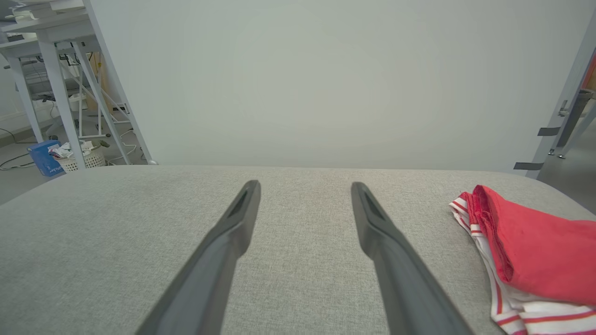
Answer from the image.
Am I right that point (533, 153) is closer to the camera than point (491, 180), or not? Format: JSON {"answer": false}
Point (124, 122) further away than point (134, 150)? Format: JSON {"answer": true}
How far is point (134, 83) to point (150, 294)? Give it in cm. Format: JSON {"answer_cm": 72.1}
Need to know the nearer one: point (134, 83) or point (218, 190). Format: JSON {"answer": "point (218, 190)"}
